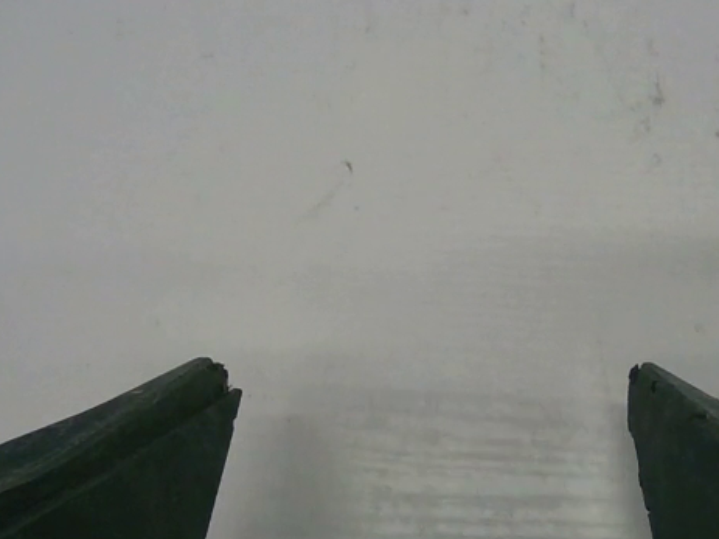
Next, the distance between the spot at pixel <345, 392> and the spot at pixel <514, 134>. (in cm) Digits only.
9
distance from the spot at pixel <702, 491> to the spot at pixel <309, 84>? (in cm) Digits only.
18
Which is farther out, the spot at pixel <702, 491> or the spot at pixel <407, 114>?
spot at pixel <407, 114>
